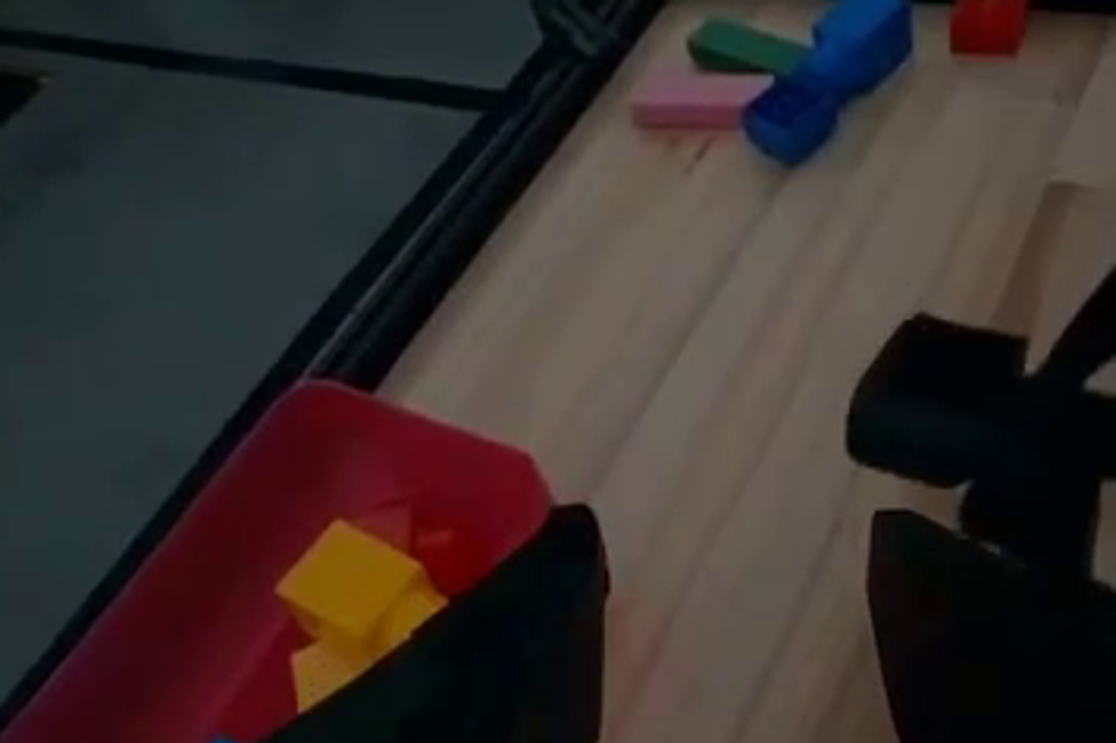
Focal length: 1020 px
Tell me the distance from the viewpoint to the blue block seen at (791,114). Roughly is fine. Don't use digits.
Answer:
forty-eight centimetres
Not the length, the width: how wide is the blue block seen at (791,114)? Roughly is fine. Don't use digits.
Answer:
four centimetres
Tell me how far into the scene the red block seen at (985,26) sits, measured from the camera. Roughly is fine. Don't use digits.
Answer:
forty-nine centimetres
